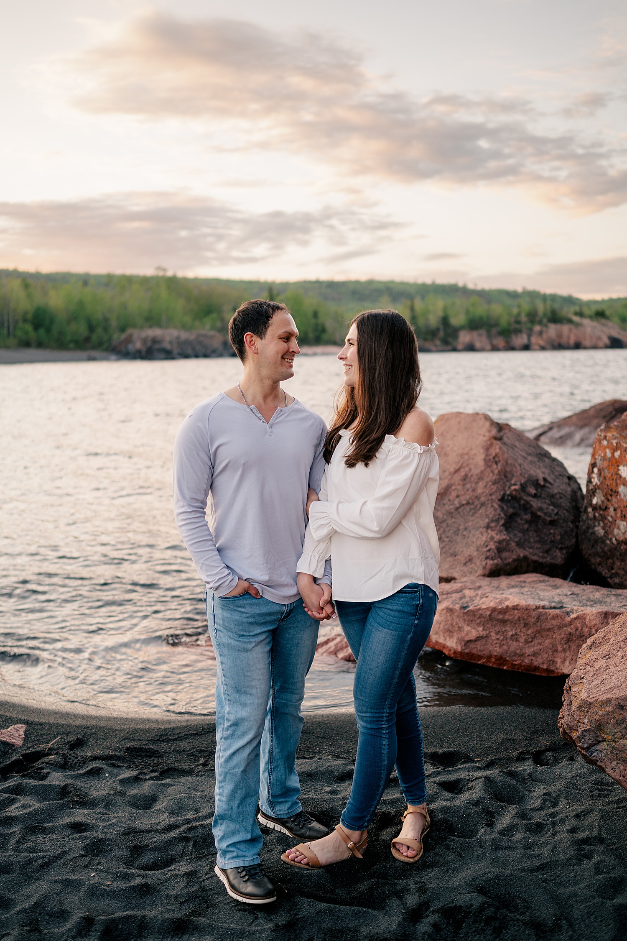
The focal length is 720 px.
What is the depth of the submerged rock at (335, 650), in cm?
661.7
